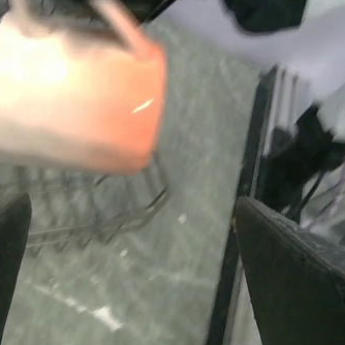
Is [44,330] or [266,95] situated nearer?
[44,330]

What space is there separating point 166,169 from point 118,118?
0.414m

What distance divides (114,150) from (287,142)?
0.528 metres

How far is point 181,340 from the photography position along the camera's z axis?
1.616ft

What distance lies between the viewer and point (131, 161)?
0.740 feet

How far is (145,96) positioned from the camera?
0.210 meters

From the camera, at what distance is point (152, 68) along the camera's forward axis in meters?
0.211

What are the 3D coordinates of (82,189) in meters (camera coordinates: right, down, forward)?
(-0.121, 0.023, 0.540)

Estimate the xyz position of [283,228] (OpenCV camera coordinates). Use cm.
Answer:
(3.0, 1.5, 11.5)

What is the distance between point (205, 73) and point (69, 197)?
398 millimetres

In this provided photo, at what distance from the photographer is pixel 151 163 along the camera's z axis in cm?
61.3

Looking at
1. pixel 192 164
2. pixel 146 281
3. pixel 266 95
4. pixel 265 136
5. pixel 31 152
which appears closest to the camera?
pixel 31 152

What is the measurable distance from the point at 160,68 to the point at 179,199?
39.7cm

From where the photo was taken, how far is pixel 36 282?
45.3 centimetres

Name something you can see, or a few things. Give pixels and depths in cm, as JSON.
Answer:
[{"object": "pale pink ceramic mug", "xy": [75, 104], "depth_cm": 20.1}]

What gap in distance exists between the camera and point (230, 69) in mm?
824

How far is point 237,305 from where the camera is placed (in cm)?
55.2

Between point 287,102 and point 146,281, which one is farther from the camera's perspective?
point 287,102
